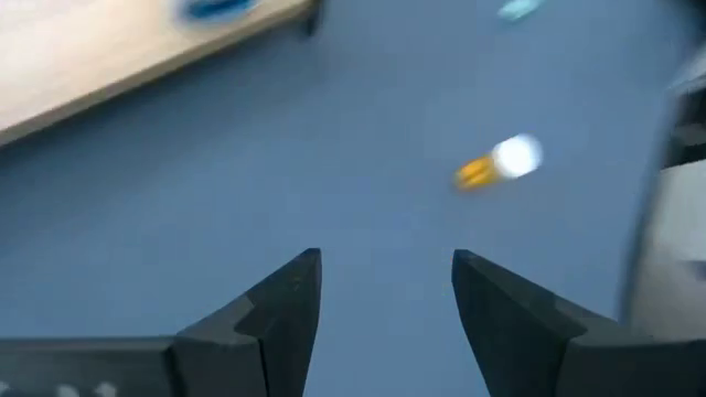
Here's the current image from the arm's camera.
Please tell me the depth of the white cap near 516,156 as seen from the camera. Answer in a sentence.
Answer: The camera is 239 mm from the white cap near 516,156.
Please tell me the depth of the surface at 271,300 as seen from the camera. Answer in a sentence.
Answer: The camera is 71 mm from the surface at 271,300.
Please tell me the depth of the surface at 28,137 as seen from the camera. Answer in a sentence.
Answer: The camera is 220 mm from the surface at 28,137.
